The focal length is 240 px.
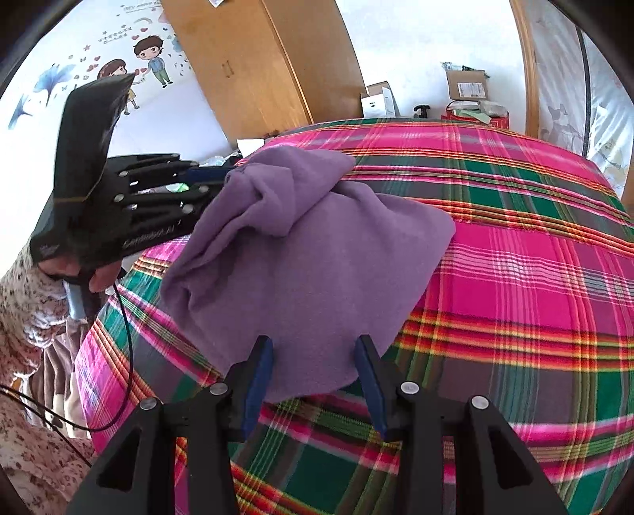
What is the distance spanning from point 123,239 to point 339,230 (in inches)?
5.42

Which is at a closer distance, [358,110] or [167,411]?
[167,411]

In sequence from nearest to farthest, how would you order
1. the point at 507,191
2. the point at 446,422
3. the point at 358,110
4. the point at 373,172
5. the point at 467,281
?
1. the point at 446,422
2. the point at 467,281
3. the point at 507,191
4. the point at 373,172
5. the point at 358,110

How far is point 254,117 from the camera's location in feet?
3.687

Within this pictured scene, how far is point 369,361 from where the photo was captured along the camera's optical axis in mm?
96

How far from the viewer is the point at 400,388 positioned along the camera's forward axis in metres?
0.076

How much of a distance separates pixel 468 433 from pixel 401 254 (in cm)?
12.9

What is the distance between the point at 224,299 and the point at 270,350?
0.054m

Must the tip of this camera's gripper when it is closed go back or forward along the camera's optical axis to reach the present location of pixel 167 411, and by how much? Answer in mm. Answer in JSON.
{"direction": "back", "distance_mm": 64}

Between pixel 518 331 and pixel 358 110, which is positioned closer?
pixel 518 331

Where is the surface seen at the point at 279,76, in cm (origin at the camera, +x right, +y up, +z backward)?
(-16.1, 91.6, -81.7)

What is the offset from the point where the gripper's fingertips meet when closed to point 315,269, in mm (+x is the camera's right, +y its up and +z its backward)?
(0, 41, -22)

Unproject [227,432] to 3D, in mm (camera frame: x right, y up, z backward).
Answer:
(-28, -49, -63)

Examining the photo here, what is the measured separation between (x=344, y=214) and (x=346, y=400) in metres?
0.130

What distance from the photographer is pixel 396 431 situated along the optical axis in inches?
2.46

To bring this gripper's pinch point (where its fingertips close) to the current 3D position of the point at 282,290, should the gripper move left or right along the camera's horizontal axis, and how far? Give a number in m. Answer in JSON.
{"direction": "left", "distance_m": 0.021}

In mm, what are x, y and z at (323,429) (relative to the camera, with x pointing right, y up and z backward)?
(6, -98, -136)

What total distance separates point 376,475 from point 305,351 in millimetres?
92

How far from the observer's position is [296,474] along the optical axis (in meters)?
0.120

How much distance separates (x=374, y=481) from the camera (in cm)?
10.5

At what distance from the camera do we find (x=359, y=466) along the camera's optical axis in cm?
11.4

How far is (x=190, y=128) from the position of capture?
1218mm

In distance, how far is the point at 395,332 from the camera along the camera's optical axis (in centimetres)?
14.4

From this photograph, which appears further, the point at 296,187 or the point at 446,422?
the point at 296,187

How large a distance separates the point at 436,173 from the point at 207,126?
1614mm

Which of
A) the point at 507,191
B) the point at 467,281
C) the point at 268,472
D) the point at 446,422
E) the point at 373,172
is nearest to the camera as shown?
the point at 446,422

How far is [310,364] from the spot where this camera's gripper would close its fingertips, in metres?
0.014
